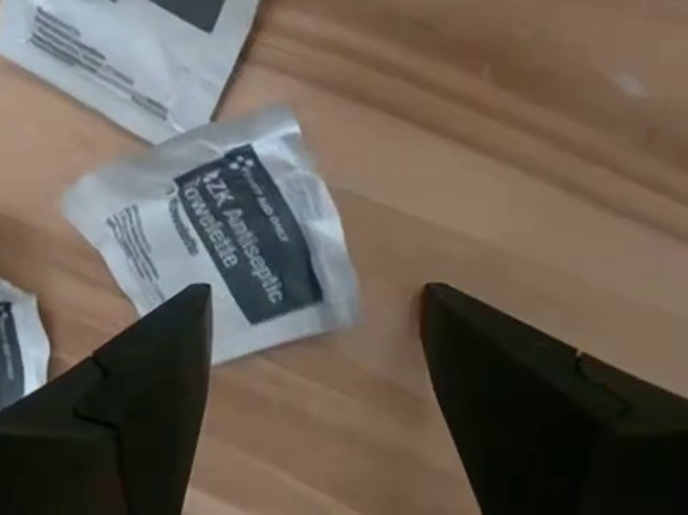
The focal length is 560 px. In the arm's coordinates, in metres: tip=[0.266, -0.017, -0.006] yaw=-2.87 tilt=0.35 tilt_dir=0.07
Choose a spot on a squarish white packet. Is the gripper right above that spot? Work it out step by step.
Squarish white packet: pixel (219, 235)
Going straight down, the gripper lands at: (329, 303)
Offset right in the picture ≈ -0.022 m
Offset up in the picture ≈ 0.012 m
Picture right, in the arm's axes = (cos(yaw), sin(yaw)) = (cos(-2.87), sin(-2.87)) = (-0.963, -0.268)
Picture up, in the arm's axes = (-sin(yaw), cos(yaw)) = (0.268, -0.963)
Move = offset right × picture right + offset up × picture up = -0.022 × (-0.963, -0.268) + 0.012 × (0.268, -0.963) = (0.024, -0.006) m
Goal = tip + move = (0.266, -0.017) + (0.024, -0.006) = (0.290, -0.023) m
Distance to move = √(0.024² + (-0.006)²) = 0.025 m
Lined up (within 0.02 m)? 0.025 ≥ 0.02, so no
